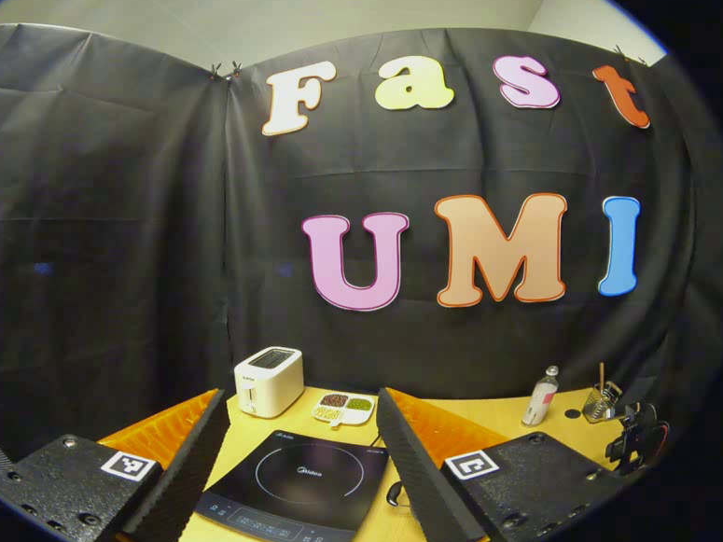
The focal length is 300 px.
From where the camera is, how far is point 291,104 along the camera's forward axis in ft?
2.588

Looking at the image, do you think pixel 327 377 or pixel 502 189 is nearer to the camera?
pixel 502 189

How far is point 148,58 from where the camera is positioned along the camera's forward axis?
0.490m

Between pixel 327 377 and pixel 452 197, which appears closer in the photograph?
pixel 452 197

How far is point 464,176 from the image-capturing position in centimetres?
69.1

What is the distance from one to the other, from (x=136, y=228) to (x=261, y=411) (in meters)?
0.638

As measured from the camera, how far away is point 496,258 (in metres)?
0.694

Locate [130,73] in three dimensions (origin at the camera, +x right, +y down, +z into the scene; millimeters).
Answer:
(-599, -629, 454)

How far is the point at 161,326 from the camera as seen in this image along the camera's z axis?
707 millimetres

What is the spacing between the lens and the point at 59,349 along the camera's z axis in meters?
0.381

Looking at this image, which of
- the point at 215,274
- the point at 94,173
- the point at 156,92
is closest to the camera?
the point at 94,173

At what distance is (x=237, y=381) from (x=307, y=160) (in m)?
0.710

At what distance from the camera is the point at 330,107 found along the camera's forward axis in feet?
2.472

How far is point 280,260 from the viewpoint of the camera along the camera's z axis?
86.9cm

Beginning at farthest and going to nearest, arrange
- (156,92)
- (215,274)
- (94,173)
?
(215,274) > (156,92) > (94,173)

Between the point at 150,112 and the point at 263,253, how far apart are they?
2.020 ft

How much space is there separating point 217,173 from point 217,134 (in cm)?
17.3

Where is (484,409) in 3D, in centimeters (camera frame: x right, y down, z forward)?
(35.6, 42.6, 69.2)

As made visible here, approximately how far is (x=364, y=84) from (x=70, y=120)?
2.620ft

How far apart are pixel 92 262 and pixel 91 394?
387 mm

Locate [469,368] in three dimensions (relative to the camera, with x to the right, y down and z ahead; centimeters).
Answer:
(31.3, 30.8, 76.3)

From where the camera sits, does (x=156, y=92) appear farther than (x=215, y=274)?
No

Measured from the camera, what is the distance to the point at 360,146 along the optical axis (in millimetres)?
752
